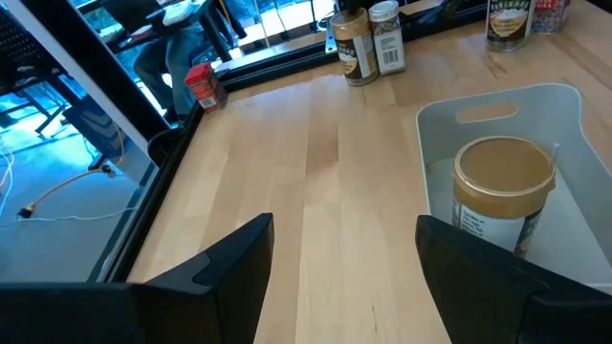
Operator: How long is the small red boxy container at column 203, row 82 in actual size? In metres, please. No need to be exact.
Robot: about 0.09 m
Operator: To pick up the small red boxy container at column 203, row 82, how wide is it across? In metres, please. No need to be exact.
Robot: about 0.06 m
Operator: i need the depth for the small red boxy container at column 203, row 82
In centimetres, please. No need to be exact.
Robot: about 60 cm
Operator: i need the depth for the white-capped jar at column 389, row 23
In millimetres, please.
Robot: about 463 mm
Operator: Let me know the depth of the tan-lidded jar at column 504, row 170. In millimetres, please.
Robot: about 203 mm
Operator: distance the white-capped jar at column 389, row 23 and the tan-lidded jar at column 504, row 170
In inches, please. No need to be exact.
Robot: about 14 in
